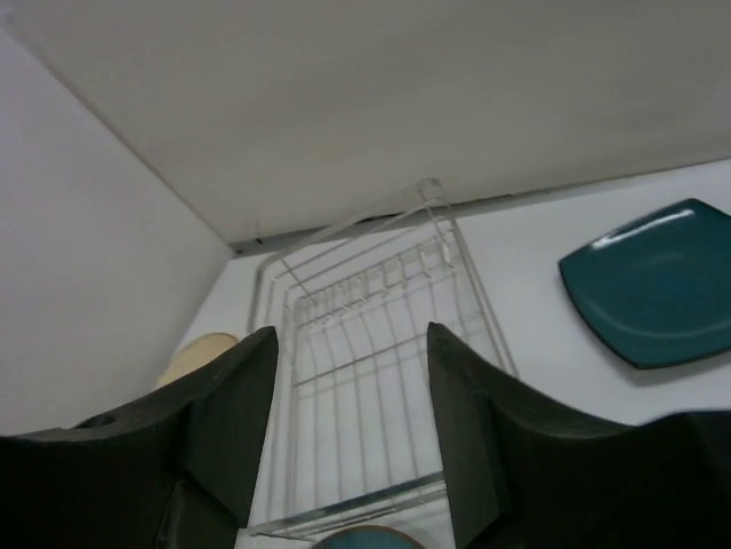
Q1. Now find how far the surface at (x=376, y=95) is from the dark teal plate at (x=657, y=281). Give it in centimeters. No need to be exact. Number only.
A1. 43

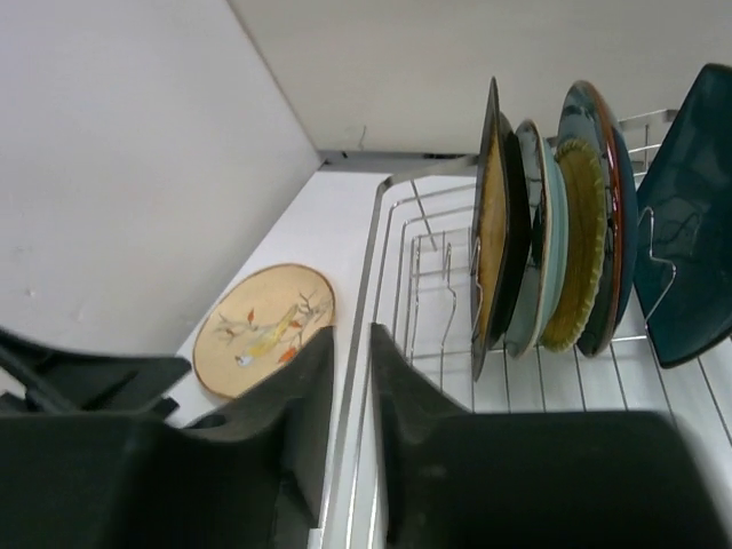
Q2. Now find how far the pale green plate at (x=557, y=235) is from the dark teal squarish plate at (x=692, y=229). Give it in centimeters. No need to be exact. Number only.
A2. 11

